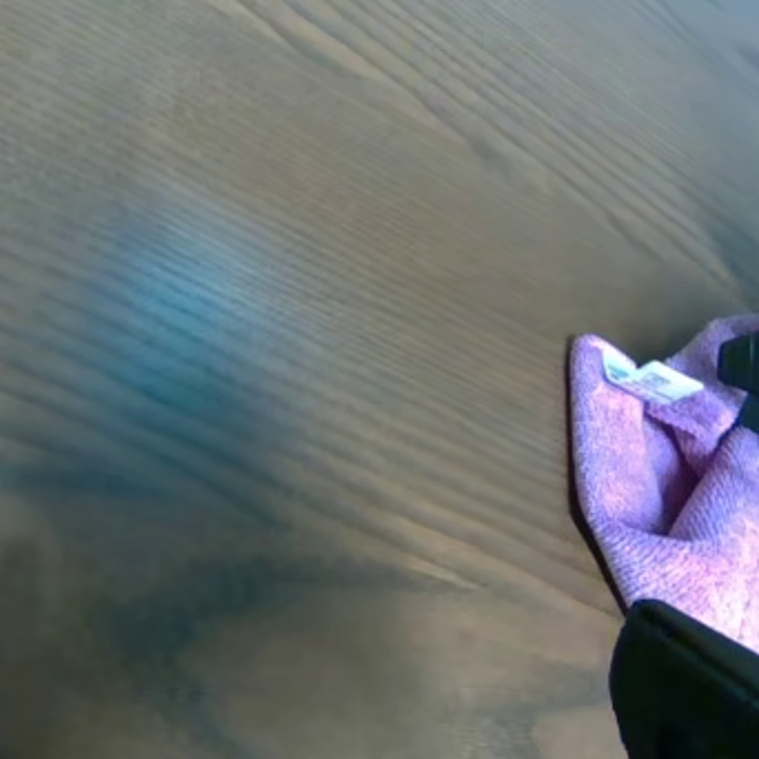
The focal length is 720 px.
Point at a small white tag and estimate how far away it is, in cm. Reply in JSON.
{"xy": [658, 385], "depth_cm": 27.3}
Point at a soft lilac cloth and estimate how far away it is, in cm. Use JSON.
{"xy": [742, 533], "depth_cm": 25.8}
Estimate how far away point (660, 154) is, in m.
0.376
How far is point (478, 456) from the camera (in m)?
0.240
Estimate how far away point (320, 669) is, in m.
0.188
